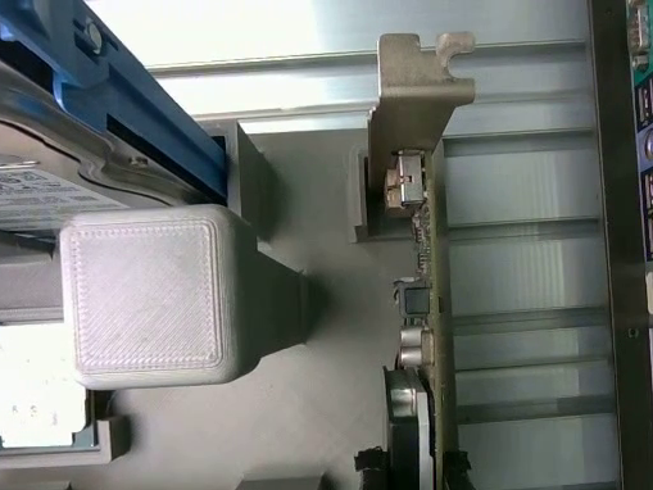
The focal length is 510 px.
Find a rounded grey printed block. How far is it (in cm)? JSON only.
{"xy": [152, 295], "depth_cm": 7.8}
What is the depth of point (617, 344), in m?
0.210
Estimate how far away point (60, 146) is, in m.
0.104
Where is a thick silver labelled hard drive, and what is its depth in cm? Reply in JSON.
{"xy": [30, 193], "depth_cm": 13.9}
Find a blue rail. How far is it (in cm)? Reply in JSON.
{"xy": [134, 90], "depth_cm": 11.1}
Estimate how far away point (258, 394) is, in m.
0.219
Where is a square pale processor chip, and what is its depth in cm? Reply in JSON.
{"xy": [30, 386], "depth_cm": 20.0}
